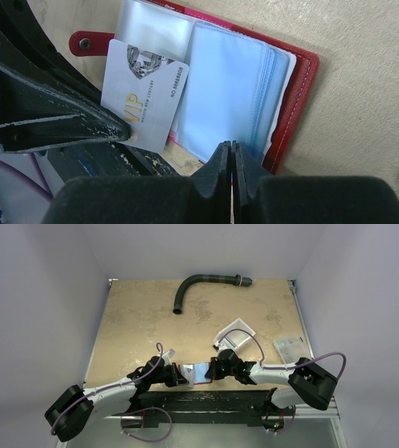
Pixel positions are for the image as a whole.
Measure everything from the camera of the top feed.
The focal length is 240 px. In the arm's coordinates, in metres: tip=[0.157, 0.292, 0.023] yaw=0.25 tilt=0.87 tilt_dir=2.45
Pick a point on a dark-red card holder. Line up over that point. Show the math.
Dark-red card holder: pixel (297, 80)
Where the gripper would land: (236, 138)
Gap right in the image ≈ 0.037 m
Gap up in the image ≈ 0.038 m
Image right, in the arm's axes = (cos(yaw), sin(yaw)) = (cos(0.25), sin(0.25)) = (0.969, 0.247)
Image up, in the arm's axes = (-sin(yaw), cos(yaw)) = (-0.247, 0.969)
Move = gap right × image right + gap up × image up = 0.037 × (0.969, 0.247) + 0.038 × (-0.247, 0.969) = (0.026, 0.046) m
New position = tip + move = (0.157, 0.292) + (0.026, 0.046) = (0.183, 0.338) m
Distance to move = √(0.026² + 0.046²) = 0.053 m
Lined up already (within 0.02 m)? 0.053 ≥ 0.02, so no
